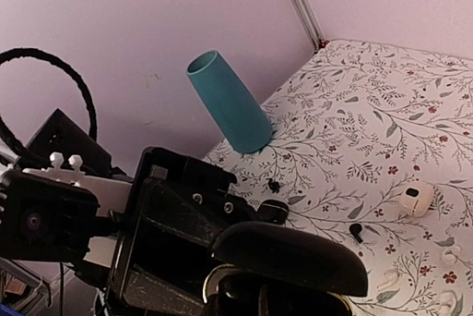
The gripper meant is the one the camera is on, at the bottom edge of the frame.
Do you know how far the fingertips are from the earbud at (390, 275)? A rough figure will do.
roughly 0.34 m

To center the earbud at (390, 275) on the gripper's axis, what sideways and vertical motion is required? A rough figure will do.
right by 0.19 m and down by 0.21 m

